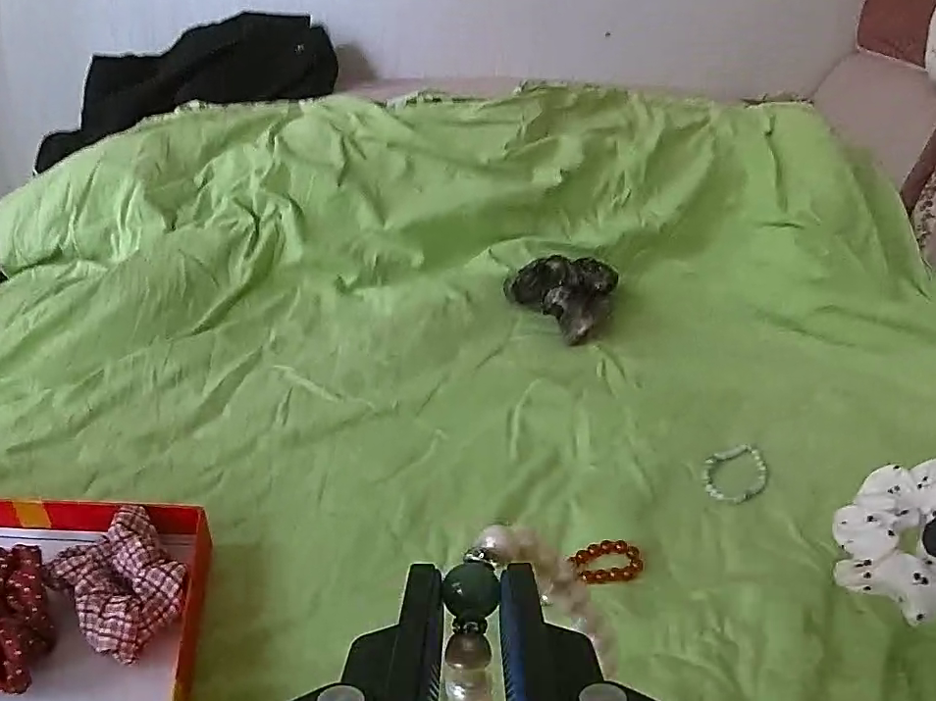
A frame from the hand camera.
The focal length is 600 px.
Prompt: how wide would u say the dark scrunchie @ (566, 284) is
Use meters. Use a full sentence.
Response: To grasp the dark scrunchie @ (566, 284), the gripper must open about 0.081 m.

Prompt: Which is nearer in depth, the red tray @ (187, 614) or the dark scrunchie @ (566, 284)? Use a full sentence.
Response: Of the red tray @ (187, 614) and the dark scrunchie @ (566, 284), nearest the camera position is the red tray.

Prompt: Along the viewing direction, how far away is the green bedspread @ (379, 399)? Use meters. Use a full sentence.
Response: The green bedspread @ (379, 399) is at a depth of 0.449 m.

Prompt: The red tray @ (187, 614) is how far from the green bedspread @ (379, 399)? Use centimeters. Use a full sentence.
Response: The green bedspread @ (379, 399) and the red tray @ (187, 614) sit about 22.7 cm from each other.

